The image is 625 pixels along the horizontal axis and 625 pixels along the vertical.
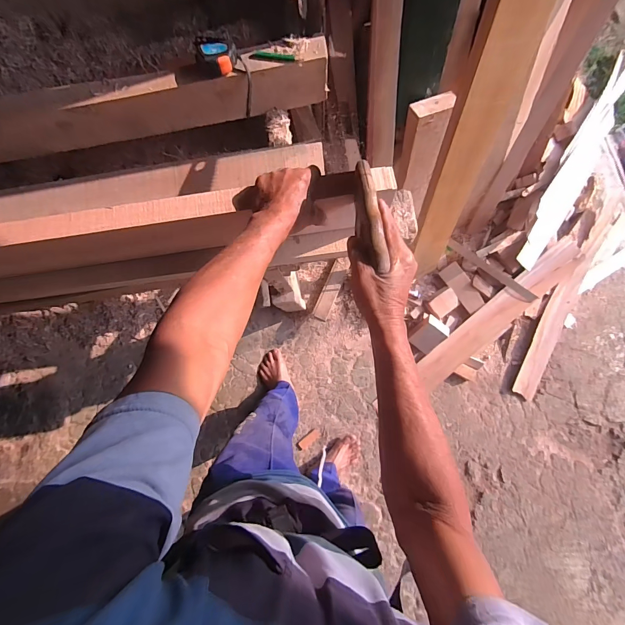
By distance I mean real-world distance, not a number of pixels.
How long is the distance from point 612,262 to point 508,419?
2.360 feet

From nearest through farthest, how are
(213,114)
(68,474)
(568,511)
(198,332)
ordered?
(68,474) → (198,332) → (213,114) → (568,511)

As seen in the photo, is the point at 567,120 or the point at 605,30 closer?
the point at 567,120

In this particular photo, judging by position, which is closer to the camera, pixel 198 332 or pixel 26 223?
pixel 198 332

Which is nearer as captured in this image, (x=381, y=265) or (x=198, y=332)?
(x=198, y=332)

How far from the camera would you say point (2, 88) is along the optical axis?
828 mm

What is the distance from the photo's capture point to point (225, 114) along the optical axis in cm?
79.7

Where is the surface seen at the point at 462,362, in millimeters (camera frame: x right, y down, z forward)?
(564, 190, 1313)

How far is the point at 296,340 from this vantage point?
134.9 centimetres

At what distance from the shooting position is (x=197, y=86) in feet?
2.451

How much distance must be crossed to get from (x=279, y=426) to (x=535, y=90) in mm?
1154

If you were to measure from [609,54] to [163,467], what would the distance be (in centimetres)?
237.6

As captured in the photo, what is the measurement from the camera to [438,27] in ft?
2.508

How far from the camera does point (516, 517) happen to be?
4.106ft

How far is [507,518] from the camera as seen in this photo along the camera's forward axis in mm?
1252

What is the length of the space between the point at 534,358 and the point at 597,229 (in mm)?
534

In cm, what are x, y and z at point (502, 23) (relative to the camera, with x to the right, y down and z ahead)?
(35.0, -53.3, 64.3)

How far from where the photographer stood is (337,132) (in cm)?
101.8

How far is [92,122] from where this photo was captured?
0.775m

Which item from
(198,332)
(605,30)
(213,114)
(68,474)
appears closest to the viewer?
(68,474)

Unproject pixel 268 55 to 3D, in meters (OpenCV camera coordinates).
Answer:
(-0.095, -0.546, 0.730)

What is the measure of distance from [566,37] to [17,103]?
1311mm

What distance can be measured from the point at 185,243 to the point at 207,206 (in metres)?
0.102
